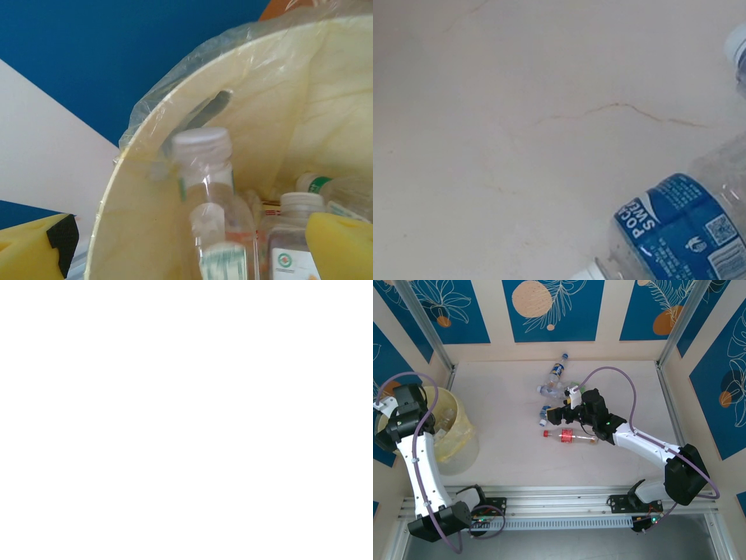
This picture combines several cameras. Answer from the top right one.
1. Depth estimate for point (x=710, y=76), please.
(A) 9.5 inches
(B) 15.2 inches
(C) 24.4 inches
B
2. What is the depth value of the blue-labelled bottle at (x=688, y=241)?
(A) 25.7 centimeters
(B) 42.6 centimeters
A
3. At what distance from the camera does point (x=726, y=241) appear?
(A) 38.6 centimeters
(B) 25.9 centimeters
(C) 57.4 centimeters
B
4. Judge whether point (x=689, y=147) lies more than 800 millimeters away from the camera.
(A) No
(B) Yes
A
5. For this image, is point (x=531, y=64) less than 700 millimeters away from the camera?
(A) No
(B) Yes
B
